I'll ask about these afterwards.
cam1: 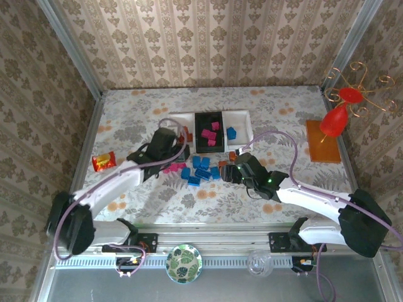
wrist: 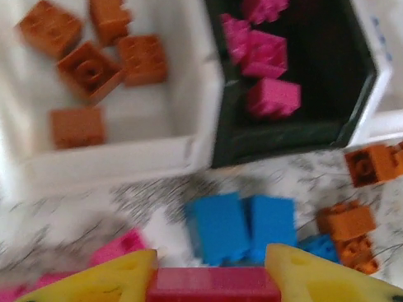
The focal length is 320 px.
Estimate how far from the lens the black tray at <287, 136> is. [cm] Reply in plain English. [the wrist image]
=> Approximately 23 centimetres.
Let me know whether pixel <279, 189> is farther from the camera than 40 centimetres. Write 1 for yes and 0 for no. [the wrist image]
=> 0
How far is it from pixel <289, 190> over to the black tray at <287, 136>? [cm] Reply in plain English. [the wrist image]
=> Roughly 6 centimetres in a straight line.
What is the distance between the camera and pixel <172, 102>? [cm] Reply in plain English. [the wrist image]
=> Roughly 24 centimetres from the viewpoint.
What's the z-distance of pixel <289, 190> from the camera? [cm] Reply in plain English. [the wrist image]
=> I'd say 26 centimetres.
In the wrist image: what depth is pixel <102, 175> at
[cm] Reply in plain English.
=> Its depth is about 19 centimetres.
